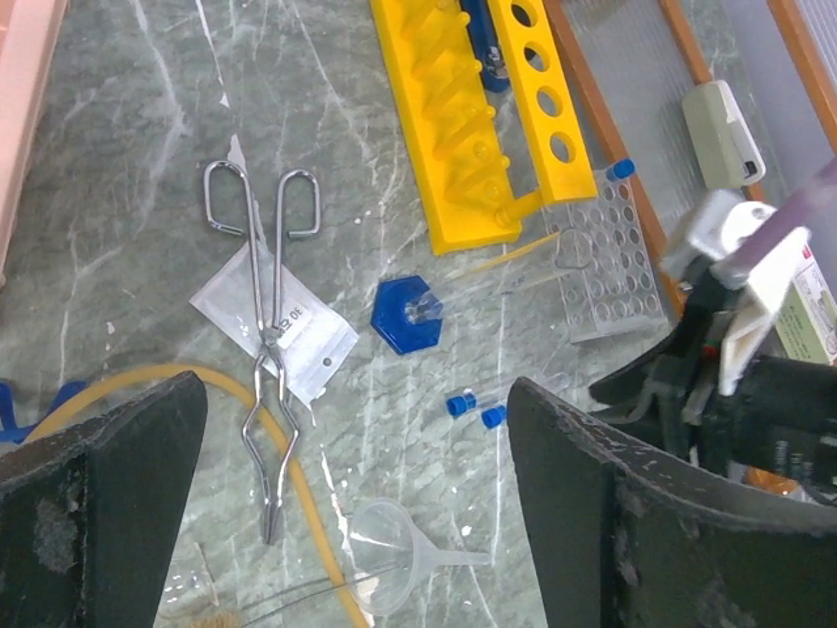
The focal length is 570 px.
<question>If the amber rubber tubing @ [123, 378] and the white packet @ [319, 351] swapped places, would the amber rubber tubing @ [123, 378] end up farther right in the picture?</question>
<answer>Yes</answer>
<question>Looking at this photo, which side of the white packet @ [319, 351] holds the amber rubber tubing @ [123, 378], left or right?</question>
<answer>Left</answer>
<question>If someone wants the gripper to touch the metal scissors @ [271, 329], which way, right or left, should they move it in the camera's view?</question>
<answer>Left</answer>
